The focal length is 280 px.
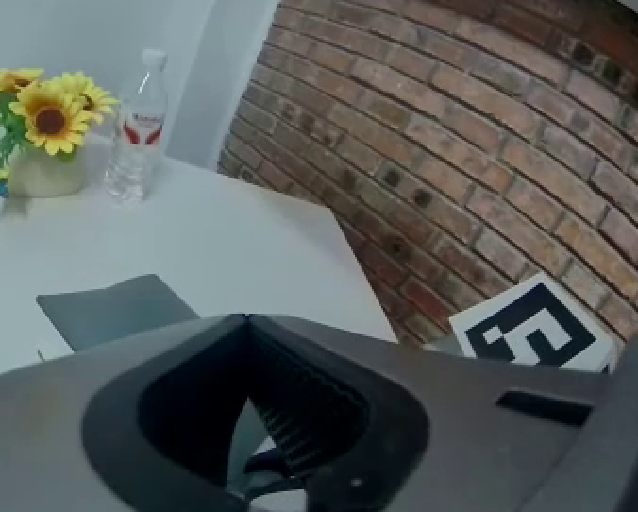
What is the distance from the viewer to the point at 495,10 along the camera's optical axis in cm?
41.0

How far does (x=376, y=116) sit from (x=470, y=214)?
0.291m

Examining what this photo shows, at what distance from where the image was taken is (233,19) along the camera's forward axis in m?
0.543

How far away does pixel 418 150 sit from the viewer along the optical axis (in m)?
0.581

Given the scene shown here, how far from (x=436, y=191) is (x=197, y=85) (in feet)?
2.143

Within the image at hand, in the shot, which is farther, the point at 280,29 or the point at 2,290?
the point at 280,29

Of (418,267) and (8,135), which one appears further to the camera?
(418,267)

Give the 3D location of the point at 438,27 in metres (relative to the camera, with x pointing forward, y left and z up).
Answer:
(0.470, -0.281, 0.449)

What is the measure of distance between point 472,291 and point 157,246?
0.612m

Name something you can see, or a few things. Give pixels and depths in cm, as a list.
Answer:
- notebook (114, 308): 25.3 cm
- brick wall (484, 127): 51.0 cm

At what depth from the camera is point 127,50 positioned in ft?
1.602

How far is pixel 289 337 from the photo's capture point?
0.102 m

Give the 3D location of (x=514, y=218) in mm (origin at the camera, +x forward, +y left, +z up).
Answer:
(538, -388, 54)

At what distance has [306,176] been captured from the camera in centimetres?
72.3

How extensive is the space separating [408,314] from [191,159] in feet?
2.456

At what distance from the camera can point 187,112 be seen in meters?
0.656

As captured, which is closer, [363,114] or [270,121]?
[363,114]

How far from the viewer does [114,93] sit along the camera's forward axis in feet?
1.797
